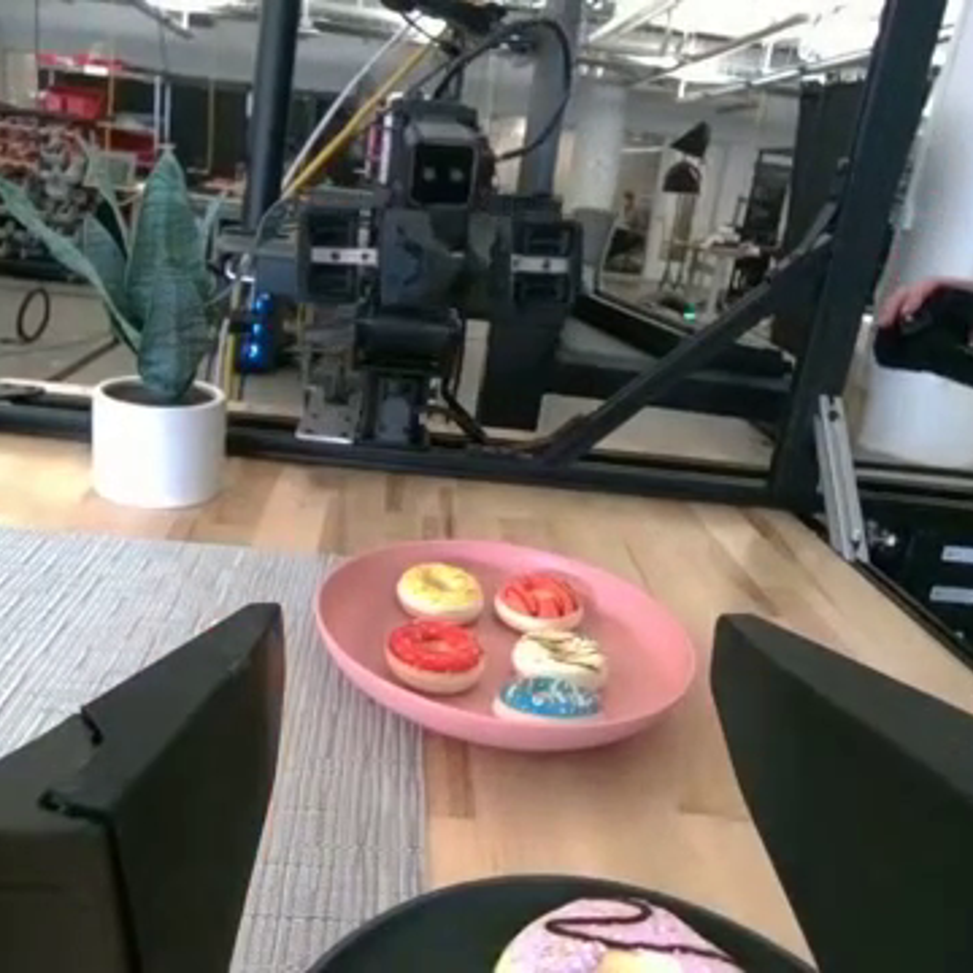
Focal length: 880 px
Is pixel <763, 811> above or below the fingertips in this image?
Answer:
In the image, pixel <763, 811> is below the fingertips.
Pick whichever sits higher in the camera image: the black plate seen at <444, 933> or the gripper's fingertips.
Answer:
In the camera image, the gripper's fingertips appear higher than the black plate seen at <444, 933>.
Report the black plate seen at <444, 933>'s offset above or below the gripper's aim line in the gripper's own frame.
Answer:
Shift 5.7 inches down.
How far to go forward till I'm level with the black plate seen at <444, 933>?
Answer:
Still 3.7 inches.
